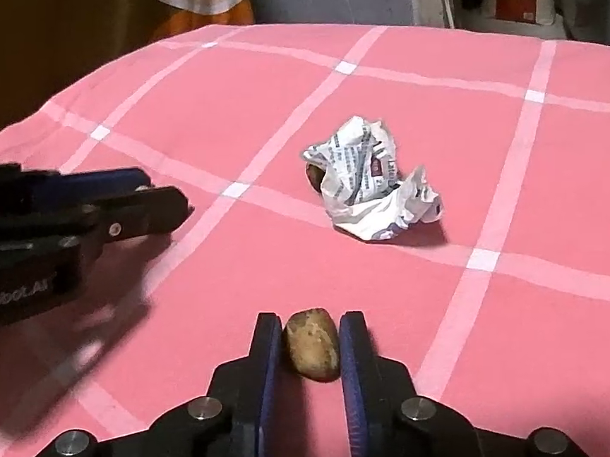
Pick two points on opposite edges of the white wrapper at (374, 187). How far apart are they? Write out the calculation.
Physical size ≈ 4.4 cm
Opposite edges: (341, 125), (398, 233)
Size in pixels = √((398 − 341)² + (233 − 125)²) = 122 px
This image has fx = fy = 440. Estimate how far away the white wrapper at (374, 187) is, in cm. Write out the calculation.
Depth = focal length × physical size / size in pixels = 440 × 4.4 / 122 = 15.9 cm
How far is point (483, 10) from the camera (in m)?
1.322
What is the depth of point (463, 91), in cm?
19.9
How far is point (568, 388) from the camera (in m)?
0.091
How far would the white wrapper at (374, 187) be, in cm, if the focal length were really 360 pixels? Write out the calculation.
Depth = focal length × physical size / size in pixels = 360 × 4.4 / 122 = 13.0 cm
